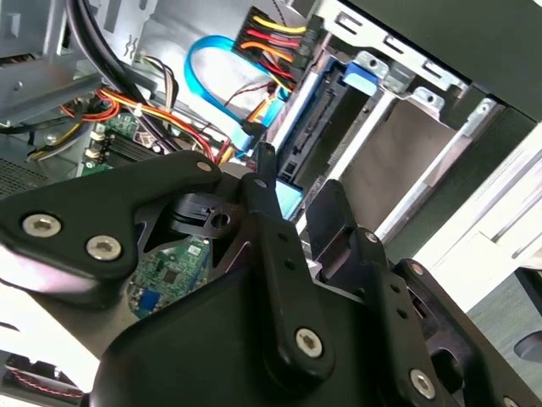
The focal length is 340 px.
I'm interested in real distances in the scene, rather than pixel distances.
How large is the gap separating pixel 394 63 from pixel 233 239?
12.2cm

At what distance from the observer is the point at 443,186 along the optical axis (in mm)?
177

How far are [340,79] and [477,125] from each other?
0.072 meters

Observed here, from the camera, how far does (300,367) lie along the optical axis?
2.35 inches

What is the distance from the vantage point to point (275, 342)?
64 mm

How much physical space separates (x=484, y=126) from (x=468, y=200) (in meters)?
0.040

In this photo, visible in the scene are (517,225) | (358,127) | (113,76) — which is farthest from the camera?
(517,225)

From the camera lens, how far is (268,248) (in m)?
0.084

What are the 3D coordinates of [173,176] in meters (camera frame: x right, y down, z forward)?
(-0.028, -0.007, 0.098)

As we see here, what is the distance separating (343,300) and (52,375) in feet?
1.095

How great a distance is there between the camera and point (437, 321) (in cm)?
10.7

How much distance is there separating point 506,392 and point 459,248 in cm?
36.6

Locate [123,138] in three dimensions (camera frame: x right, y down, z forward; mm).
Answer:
(-144, -62, 327)

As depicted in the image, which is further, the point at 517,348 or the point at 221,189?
the point at 517,348

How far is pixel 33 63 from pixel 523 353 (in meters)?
0.868

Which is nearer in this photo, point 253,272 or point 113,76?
point 253,272

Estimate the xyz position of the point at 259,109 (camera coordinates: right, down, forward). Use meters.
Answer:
(-0.008, -0.072, 0.264)

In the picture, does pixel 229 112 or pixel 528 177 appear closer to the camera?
pixel 229 112

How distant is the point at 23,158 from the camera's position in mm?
328

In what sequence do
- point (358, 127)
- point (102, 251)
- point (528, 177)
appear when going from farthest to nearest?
1. point (528, 177)
2. point (358, 127)
3. point (102, 251)

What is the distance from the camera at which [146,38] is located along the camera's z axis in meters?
0.302

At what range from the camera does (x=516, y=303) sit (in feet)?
5.233

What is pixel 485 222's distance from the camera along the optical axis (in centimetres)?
38.8
